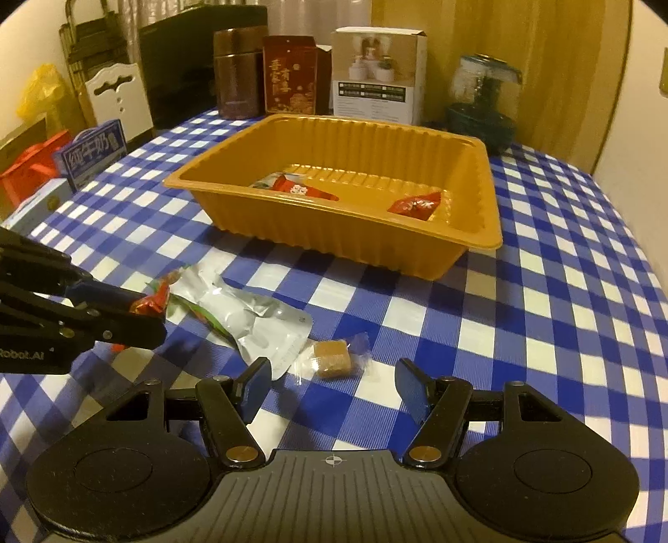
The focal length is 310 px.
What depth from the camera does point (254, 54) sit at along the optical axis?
45.0 cm

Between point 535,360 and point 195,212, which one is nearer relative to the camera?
point 535,360

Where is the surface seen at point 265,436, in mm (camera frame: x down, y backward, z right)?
(81, -157, -37)

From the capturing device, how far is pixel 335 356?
0.601 feet

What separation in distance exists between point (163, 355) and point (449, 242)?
209 millimetres

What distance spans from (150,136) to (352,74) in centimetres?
134.8

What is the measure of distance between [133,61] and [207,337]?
92.06 inches

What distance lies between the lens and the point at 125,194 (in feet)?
1.126

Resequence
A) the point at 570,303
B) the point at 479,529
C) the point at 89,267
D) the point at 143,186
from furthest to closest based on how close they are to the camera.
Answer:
the point at 143,186
the point at 89,267
the point at 570,303
the point at 479,529

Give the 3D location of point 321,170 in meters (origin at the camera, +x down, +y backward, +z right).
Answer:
(-0.150, -0.376, -0.015)

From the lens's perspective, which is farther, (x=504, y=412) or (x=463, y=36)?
(x=463, y=36)

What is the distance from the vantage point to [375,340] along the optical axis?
0.203 m

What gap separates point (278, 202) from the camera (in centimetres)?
21.9

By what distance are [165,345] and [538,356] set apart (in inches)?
10.66

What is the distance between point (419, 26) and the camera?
405 millimetres

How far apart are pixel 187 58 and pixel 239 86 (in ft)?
1.213

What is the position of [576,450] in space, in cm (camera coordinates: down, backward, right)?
(3.6, -4.6, 5.4)

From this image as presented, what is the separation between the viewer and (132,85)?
39.41 inches

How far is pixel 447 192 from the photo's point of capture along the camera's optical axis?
0.335 m

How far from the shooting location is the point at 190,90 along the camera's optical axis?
0.699 metres

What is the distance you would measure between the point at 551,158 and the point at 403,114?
0.337 meters

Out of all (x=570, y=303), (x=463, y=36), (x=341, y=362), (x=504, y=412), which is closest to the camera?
(x=504, y=412)

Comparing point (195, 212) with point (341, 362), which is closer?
point (341, 362)
